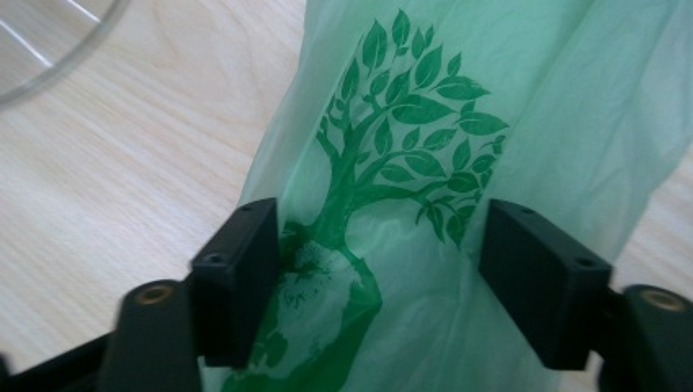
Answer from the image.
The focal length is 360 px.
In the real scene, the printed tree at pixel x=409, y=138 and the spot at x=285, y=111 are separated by 36 mm, point to point.
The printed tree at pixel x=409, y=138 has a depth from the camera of 99 mm.
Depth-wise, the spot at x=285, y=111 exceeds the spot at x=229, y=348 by 34 mm.
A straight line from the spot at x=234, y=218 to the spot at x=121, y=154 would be 59 mm long.
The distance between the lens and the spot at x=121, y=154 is 116 mm.
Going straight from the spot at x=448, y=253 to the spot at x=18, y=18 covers 164 mm.
